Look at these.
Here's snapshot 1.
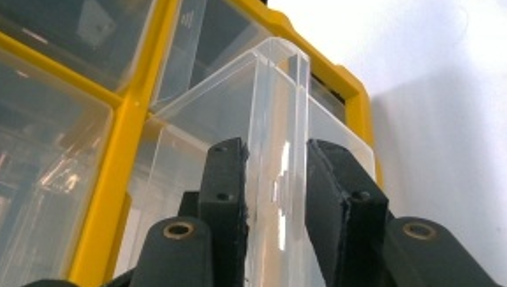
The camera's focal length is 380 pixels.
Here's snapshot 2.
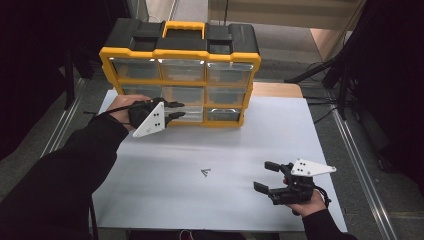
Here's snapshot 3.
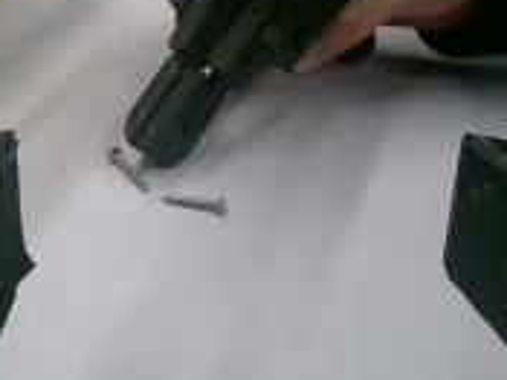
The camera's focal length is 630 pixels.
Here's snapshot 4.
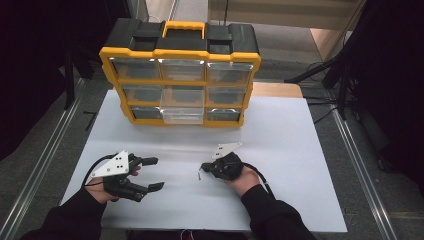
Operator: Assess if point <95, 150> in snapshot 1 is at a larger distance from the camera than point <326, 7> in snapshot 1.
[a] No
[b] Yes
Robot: [a]
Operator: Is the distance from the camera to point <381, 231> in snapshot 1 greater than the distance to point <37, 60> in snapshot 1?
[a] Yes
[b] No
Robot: [b]
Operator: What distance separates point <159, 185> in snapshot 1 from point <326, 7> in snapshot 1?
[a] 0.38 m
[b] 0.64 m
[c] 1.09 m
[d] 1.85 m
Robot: [a]
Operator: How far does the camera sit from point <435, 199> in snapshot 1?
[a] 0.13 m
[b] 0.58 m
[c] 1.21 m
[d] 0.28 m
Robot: [d]
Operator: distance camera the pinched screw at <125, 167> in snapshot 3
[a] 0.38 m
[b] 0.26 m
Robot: [b]
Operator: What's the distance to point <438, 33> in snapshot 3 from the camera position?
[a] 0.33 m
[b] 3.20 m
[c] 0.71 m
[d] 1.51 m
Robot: [a]
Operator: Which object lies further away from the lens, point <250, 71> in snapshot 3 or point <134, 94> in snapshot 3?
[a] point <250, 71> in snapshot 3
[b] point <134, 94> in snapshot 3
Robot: [b]
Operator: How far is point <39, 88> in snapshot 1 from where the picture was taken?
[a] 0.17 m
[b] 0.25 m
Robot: [a]
